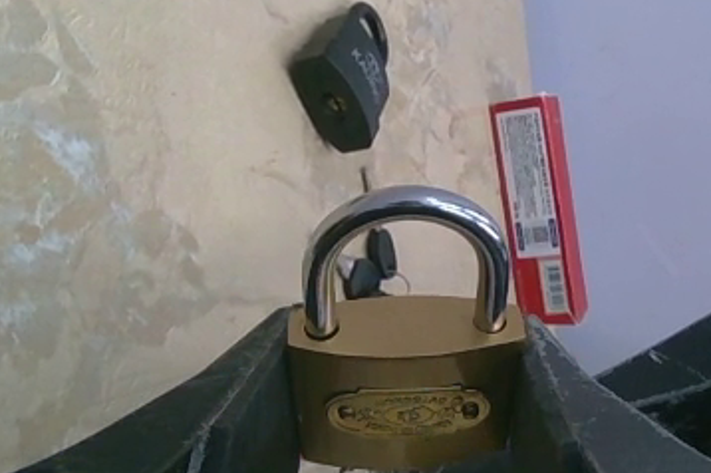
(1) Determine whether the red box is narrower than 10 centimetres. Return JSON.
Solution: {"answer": true}
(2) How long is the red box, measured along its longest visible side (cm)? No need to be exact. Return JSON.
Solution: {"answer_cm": 19}
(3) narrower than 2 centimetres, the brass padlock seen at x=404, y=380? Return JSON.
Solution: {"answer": false}
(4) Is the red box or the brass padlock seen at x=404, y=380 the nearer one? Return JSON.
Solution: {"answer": "brass padlock"}
